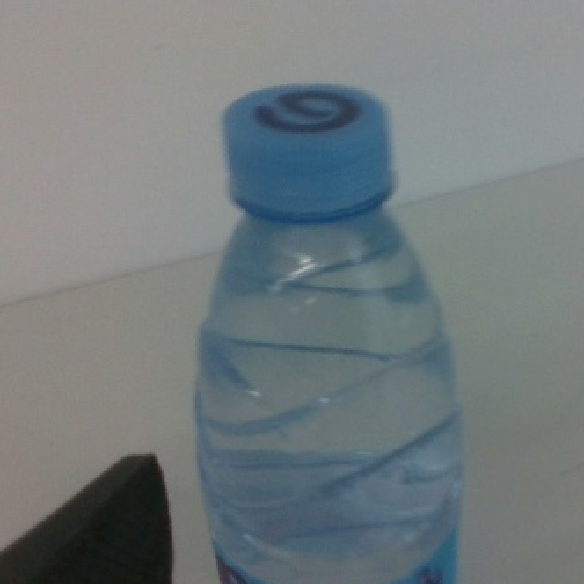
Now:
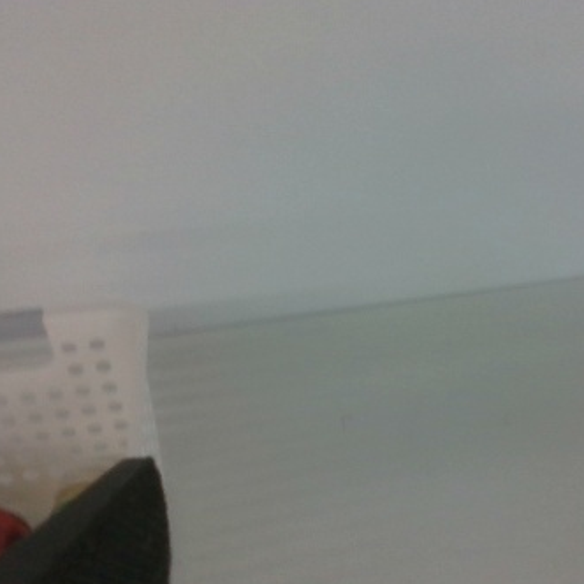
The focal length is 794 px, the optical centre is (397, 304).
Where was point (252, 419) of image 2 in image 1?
out of view
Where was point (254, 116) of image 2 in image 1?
out of view
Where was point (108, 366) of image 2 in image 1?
out of view
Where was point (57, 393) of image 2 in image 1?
out of view
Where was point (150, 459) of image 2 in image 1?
on the gripper
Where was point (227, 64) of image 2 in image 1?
out of view
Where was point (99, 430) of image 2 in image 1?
out of view
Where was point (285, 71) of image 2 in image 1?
out of view
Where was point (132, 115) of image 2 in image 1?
out of view
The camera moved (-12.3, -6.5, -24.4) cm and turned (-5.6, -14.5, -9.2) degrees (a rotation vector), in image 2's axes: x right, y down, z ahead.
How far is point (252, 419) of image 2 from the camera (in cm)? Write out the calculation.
In image 1: out of view, so can't triangulate
Depth ≈ 56.4 cm
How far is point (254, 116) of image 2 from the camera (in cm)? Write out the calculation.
In image 1: out of view, so can't triangulate
Depth ≈ 52.4 cm
